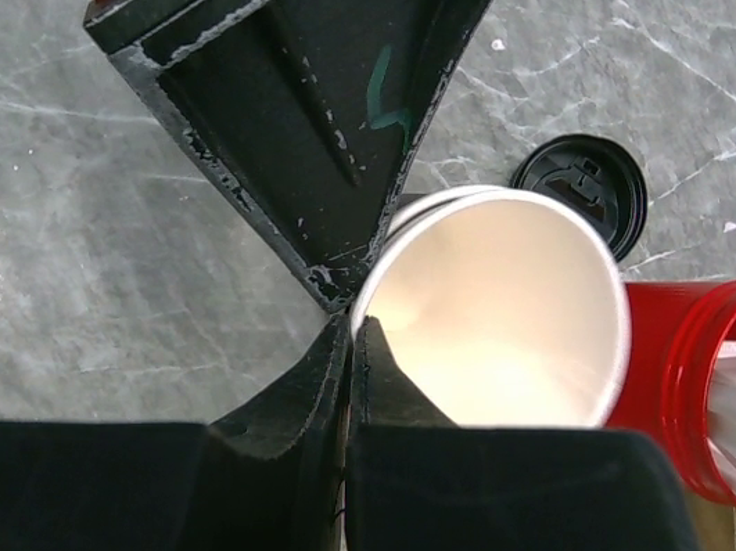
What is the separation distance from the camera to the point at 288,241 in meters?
0.120

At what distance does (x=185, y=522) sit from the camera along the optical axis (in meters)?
0.032

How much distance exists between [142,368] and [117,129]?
128mm

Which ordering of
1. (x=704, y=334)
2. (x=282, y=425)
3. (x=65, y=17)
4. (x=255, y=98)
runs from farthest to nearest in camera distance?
(x=65, y=17) > (x=704, y=334) > (x=255, y=98) > (x=282, y=425)

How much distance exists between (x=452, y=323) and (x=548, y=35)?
0.918 ft

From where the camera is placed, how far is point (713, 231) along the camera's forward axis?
0.437 m

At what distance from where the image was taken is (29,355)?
0.272m

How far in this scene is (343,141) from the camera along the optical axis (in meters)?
0.112

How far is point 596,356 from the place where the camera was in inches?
6.50

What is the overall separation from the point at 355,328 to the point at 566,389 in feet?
0.259

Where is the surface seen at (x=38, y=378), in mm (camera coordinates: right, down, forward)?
(-165, 51, 273)

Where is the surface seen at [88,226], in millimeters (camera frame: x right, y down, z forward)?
(-145, -26, 282)

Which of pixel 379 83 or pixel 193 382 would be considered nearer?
pixel 379 83

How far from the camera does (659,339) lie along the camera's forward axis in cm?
24.8

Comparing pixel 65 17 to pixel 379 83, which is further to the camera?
pixel 65 17

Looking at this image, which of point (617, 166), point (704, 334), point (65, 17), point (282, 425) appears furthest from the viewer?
point (617, 166)

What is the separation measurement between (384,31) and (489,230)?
8.8 centimetres

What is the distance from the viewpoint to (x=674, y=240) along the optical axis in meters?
0.422

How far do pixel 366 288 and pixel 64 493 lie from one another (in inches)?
4.21

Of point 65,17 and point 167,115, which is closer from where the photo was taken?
point 167,115

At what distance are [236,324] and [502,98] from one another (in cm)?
23.2

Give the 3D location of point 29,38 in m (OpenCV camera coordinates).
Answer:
(-0.172, -0.121, 0.273)

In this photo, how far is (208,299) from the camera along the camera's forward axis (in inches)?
11.87
